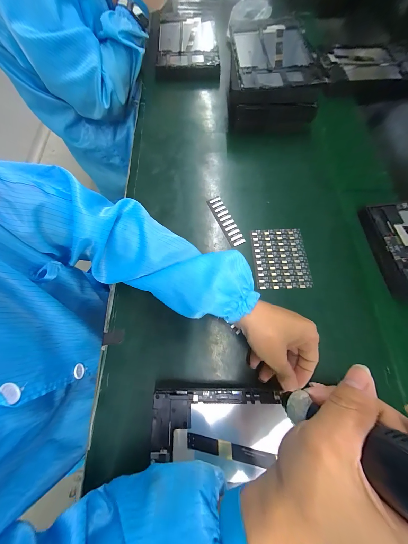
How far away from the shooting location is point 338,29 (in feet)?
2.162

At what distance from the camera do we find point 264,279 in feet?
1.022

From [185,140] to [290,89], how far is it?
203 mm

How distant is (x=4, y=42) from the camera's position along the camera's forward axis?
0.999 ft

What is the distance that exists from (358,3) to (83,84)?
929mm

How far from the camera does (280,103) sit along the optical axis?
1.113 feet

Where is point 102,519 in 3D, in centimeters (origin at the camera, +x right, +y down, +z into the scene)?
(-10.1, 23.9, 21.2)

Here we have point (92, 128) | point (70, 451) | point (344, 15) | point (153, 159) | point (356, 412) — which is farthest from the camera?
point (344, 15)

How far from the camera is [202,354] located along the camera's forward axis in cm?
28.2

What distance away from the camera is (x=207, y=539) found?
5.53 inches

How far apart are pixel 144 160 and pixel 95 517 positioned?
1.612 ft

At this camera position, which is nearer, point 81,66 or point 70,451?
point 70,451

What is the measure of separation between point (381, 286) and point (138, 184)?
43.5cm

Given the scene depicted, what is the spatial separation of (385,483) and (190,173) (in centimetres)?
40.4

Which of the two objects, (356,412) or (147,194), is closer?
(356,412)

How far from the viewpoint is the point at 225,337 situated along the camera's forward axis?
288mm

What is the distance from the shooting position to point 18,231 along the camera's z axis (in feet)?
0.560

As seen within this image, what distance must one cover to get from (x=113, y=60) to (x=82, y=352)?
22.87 inches

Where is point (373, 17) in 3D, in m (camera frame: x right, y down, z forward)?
(0.592, -0.900, 0.651)

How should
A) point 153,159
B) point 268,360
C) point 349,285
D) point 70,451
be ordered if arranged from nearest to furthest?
1. point 268,360
2. point 70,451
3. point 349,285
4. point 153,159

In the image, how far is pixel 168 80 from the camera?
428 millimetres

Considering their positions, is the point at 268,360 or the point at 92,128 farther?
the point at 92,128

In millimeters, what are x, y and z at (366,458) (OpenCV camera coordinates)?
(88, 100, 124)
